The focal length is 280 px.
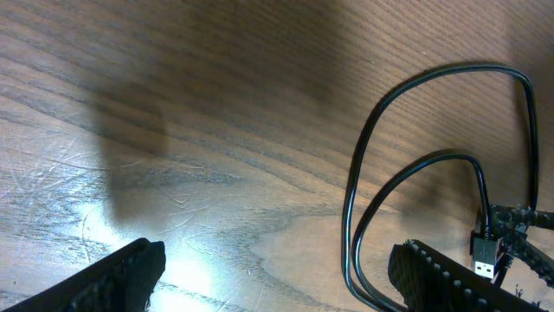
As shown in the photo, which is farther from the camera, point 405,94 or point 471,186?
point 471,186

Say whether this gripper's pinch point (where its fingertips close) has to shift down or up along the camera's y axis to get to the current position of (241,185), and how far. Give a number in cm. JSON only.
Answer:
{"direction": "up", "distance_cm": 1.9}

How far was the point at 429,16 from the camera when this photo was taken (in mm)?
162

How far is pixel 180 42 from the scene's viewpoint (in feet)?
0.402

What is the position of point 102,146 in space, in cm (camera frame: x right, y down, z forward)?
(-7.7, -0.5, 12.1)

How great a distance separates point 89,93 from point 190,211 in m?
0.068

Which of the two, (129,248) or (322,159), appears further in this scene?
(322,159)

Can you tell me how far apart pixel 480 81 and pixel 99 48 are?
219mm

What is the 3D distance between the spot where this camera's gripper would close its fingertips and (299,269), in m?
0.082

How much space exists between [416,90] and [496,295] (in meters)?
0.135

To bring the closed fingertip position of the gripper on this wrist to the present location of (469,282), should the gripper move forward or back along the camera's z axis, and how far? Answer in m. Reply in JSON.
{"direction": "back", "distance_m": 0.030}

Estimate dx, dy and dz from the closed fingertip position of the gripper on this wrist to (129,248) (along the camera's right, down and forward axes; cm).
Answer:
(-4.4, -0.6, -1.1)

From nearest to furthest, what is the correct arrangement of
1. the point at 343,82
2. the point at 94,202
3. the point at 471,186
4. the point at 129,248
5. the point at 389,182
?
the point at 129,248 < the point at 94,202 < the point at 343,82 < the point at 389,182 < the point at 471,186

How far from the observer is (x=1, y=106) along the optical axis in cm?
10.7

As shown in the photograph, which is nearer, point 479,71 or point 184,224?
point 184,224

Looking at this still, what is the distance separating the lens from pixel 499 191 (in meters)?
0.215

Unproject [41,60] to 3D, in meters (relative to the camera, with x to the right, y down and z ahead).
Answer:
(-0.092, -0.037, 0.108)

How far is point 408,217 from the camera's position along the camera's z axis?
189 millimetres

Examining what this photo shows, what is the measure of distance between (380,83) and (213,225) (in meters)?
0.121

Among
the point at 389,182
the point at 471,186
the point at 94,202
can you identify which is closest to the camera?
the point at 94,202

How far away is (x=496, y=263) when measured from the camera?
222 mm

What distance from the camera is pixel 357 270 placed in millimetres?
183

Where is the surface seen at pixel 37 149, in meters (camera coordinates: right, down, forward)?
(-0.099, -0.003, 0.114)

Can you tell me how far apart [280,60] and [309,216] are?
0.286 feet

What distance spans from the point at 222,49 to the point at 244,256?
0.107 m

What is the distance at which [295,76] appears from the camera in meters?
0.143

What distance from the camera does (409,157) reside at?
17.9 cm
